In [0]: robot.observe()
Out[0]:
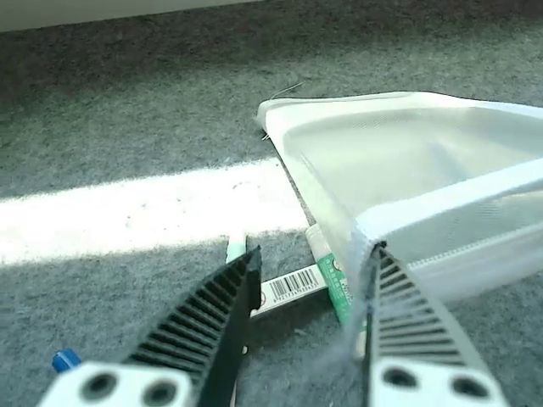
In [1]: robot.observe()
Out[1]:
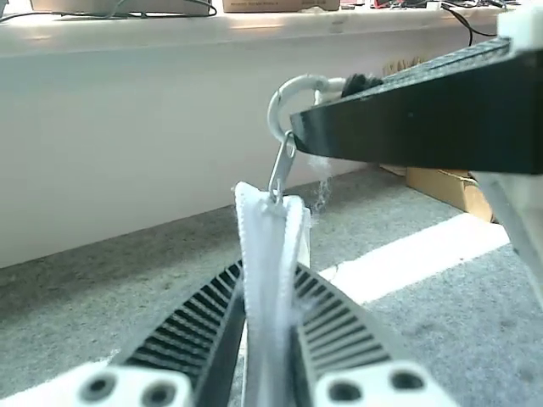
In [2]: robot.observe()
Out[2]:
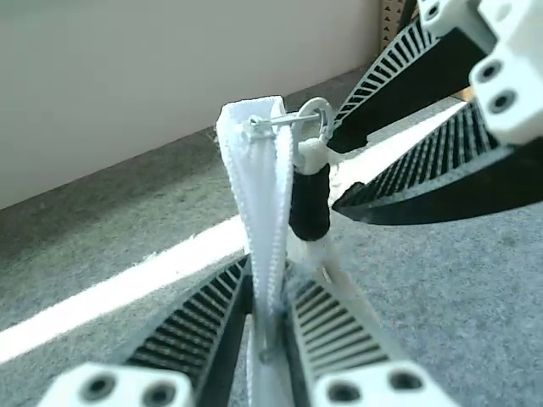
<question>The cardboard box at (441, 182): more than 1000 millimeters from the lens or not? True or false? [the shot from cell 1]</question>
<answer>false</answer>
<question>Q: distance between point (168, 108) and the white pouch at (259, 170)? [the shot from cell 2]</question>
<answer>It's about 451 millimeters.</answer>
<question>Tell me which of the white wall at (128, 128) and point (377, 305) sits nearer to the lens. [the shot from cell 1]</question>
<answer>The nearer one is point (377, 305).</answer>
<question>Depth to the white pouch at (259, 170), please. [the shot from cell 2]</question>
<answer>About 126 millimeters from the camera.</answer>
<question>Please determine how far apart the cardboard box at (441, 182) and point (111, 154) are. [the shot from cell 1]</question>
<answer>465 millimeters or so.</answer>
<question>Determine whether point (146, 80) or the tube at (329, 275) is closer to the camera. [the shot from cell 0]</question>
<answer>Pretty sure it's the tube at (329, 275).</answer>
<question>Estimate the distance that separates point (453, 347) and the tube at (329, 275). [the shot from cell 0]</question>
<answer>Approximately 155 millimeters.</answer>
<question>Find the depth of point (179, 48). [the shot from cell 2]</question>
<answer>Estimated at 507 millimeters.</answer>
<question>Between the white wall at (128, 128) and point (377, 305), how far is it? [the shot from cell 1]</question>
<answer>About 354 millimeters apart.</answer>
